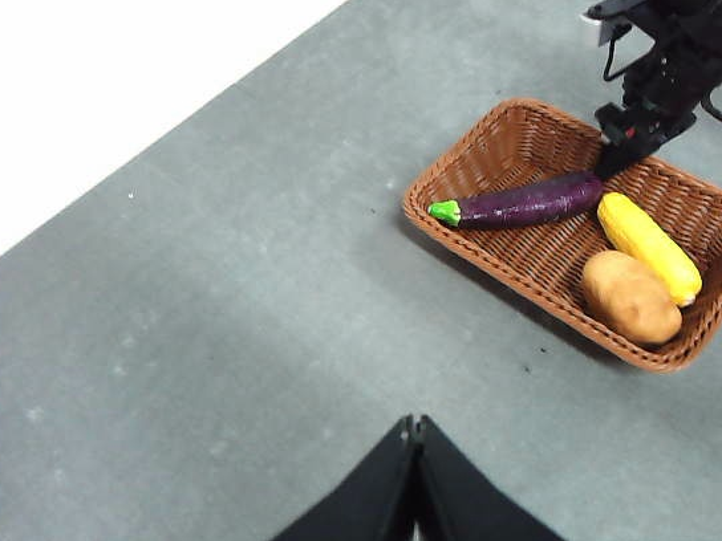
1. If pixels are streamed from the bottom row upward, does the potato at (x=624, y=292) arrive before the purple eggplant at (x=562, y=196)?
yes
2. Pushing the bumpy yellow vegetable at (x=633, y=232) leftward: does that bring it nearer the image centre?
yes
